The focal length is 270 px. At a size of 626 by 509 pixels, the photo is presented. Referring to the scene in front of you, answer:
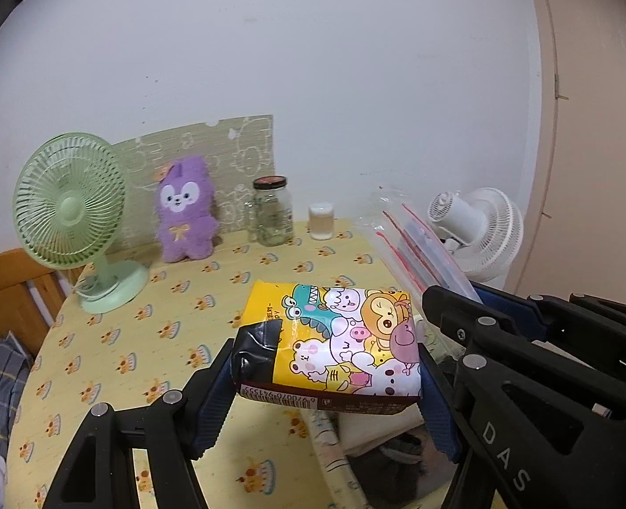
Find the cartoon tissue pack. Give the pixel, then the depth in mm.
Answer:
[334,342], 100 mm

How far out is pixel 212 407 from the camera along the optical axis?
7.5cm

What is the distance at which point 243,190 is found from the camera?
25.03 inches

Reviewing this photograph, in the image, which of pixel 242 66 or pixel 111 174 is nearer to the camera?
pixel 111 174

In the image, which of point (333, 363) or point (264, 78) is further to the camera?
point (264, 78)

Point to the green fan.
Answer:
(70,216)

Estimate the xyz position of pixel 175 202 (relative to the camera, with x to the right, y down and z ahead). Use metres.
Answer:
(-0.288, -0.111, 0.512)

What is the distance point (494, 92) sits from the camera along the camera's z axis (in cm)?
66.3

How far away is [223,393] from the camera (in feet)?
0.276

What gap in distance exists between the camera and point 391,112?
2.094ft

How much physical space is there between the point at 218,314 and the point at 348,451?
0.292 meters

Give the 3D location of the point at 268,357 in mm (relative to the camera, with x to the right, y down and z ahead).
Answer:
(-17, 38, 96)

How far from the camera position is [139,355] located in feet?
1.037

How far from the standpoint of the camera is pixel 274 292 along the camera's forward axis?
0.377ft

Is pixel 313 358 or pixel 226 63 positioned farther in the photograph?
pixel 226 63

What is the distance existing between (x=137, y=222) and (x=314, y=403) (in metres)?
0.672

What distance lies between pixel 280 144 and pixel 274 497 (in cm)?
65.1

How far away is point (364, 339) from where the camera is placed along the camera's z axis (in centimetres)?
10.1

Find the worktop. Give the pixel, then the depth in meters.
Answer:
(152,342), 0.339 meters

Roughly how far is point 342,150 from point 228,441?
25.58 inches
